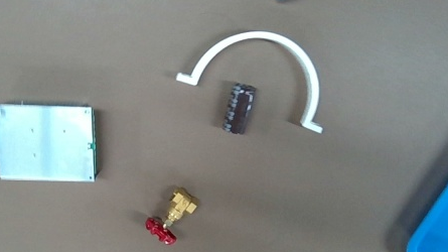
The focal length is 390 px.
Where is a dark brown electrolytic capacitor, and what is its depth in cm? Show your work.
Position in the image: (242, 98)
Edges: (233, 132), (245, 85)
Span in pixels = √((245 − 233)² + (132 − 85)²) = 49 px
Actual span ≈ 6.0 cm
Depth = focal length × actual span ÷ span in pixels = 390 × 6.0 ÷ 49 = 47.8 cm
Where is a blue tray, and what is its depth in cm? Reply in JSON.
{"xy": [447, 245], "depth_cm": 57.5}
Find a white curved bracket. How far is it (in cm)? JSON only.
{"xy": [302, 57], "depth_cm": 47.2}
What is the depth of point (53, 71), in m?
0.51
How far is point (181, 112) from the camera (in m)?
0.52
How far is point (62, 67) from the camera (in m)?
0.51
